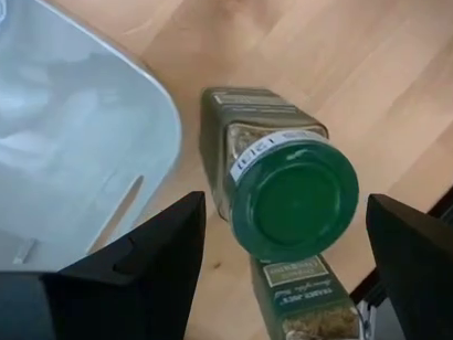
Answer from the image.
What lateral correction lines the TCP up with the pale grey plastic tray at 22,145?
Left: 132 millimeters
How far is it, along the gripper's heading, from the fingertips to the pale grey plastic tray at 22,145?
Approx. 86 millimeters
